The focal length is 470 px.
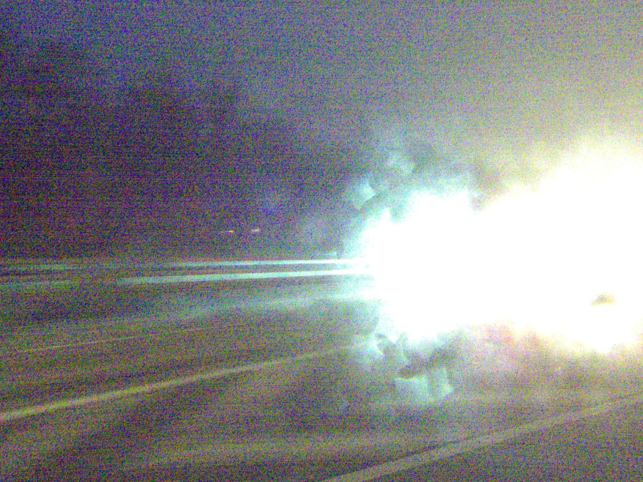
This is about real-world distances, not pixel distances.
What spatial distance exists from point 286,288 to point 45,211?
23458mm

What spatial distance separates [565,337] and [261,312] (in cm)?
689

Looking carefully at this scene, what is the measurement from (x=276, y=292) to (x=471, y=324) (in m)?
9.54

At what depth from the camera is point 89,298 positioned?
517 inches

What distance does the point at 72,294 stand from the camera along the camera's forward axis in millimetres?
12768

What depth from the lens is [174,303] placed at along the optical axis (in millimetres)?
14344

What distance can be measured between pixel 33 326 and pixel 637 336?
1106cm

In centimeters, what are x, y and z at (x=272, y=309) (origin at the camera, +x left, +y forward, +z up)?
(124, 1236, -170)

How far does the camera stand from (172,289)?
14.6 m

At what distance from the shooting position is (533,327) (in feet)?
26.1

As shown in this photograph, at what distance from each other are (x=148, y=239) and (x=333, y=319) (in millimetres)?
29756

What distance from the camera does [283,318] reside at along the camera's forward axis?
10446mm

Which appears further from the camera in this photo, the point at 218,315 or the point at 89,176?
the point at 89,176

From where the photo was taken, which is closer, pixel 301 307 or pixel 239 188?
pixel 301 307

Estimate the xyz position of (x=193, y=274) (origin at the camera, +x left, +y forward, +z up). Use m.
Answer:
(4.46, 17.03, -1.12)

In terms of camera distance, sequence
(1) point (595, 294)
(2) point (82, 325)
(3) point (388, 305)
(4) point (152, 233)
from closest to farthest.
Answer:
1. (2) point (82, 325)
2. (3) point (388, 305)
3. (1) point (595, 294)
4. (4) point (152, 233)

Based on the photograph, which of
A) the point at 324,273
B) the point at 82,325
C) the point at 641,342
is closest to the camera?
the point at 641,342

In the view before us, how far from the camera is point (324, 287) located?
61.4ft

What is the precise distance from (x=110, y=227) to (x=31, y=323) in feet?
107

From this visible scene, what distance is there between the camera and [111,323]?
10.6 m

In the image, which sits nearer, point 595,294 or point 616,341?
point 616,341

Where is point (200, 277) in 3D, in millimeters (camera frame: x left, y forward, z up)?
(3757, 15267, -1088)

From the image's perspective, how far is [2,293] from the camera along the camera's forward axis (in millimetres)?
11877
